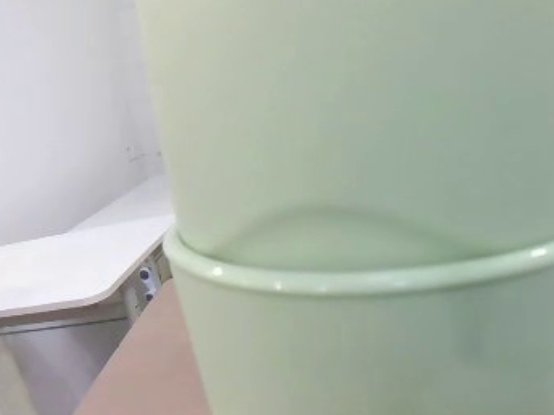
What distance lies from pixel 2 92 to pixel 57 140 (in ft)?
1.596

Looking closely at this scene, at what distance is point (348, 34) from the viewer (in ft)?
0.216

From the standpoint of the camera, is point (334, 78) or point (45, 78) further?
point (45, 78)

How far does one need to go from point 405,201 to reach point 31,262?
1.517 m

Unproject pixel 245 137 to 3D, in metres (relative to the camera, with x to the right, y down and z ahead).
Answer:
(-0.004, -0.009, 0.075)

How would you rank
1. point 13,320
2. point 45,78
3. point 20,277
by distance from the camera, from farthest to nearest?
1. point 45,78
2. point 20,277
3. point 13,320

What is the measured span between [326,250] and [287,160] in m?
0.013

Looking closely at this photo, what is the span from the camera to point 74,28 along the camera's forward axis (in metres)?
2.867

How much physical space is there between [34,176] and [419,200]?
8.203 ft

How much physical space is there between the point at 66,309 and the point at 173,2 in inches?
43.27

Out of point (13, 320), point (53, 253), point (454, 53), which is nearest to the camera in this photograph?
point (454, 53)

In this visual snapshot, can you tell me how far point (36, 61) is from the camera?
2426mm

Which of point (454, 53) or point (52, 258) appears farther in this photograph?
point (52, 258)

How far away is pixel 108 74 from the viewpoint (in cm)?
333.1

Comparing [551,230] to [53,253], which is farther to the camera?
[53,253]

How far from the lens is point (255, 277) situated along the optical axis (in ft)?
0.256

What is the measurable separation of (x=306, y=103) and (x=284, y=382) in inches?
1.55

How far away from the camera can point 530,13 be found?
2.56 inches

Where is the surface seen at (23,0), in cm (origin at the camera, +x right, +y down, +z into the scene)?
(-114.8, -90.5, 231.7)

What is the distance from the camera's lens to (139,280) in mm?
1289

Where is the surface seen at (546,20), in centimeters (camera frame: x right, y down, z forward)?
(3.4, -2.4, 6.6)

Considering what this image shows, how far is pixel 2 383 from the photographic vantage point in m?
1.827

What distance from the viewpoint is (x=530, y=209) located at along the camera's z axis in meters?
0.071
